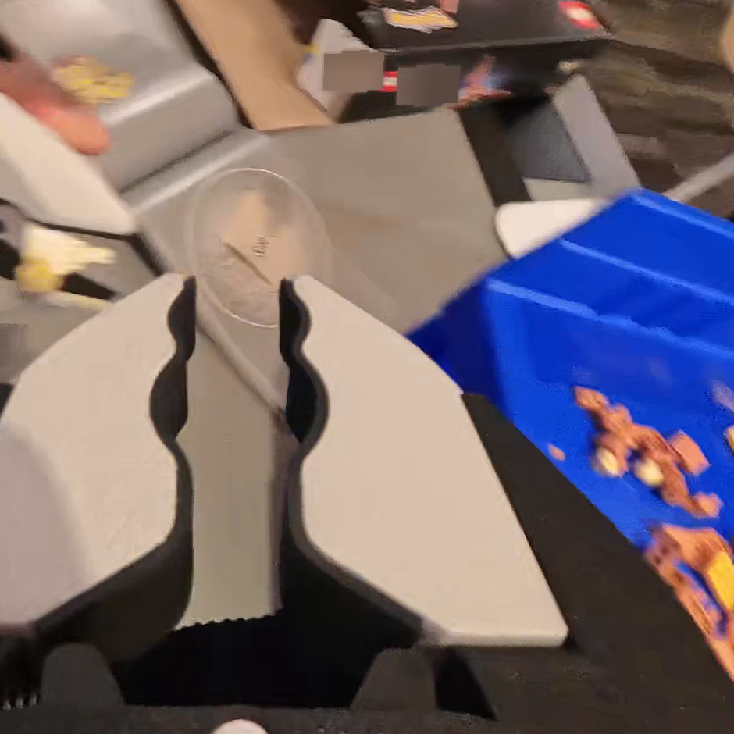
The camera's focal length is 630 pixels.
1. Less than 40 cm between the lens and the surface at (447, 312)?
yep
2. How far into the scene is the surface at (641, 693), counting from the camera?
about 7 cm
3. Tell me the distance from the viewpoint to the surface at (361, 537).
about 8 cm
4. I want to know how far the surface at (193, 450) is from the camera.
about 34 cm
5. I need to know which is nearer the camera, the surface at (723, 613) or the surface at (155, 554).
the surface at (155, 554)
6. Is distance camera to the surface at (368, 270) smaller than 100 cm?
yep
